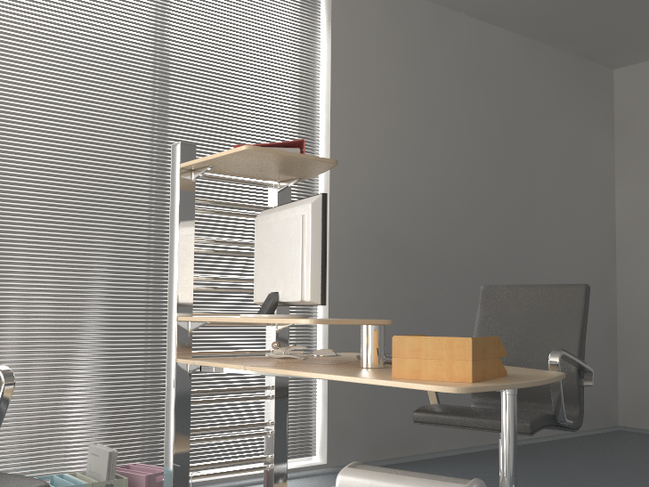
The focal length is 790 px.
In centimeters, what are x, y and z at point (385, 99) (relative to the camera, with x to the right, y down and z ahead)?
(38, -90, 499)

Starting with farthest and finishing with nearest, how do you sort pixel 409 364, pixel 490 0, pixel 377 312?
pixel 490 0, pixel 377 312, pixel 409 364

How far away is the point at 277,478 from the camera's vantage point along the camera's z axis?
3235mm

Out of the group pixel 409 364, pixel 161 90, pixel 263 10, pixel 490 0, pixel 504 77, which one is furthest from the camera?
pixel 504 77

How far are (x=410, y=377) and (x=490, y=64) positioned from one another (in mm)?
4030

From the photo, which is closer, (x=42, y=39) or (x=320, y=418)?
(x=42, y=39)

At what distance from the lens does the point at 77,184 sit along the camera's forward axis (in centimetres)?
373

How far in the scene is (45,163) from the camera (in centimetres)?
365

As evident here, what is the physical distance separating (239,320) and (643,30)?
4494mm

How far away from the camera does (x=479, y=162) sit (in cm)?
554

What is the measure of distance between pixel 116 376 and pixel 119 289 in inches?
16.5

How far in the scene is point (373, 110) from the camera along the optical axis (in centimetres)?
491

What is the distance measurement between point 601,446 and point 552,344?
2.70 meters

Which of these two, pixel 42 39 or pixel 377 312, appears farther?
pixel 377 312

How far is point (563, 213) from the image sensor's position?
614 cm

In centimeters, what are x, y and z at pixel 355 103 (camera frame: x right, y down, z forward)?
(19, -85, 482)

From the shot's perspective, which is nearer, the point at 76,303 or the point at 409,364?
the point at 409,364

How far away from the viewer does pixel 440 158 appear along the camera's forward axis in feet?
17.3

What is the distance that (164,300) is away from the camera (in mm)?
3989

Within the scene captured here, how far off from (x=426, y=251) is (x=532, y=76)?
180 centimetres

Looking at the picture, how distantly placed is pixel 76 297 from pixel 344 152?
1848 millimetres

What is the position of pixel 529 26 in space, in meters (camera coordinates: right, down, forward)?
(1.47, -1.56, 5.75)

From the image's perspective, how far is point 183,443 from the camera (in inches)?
117
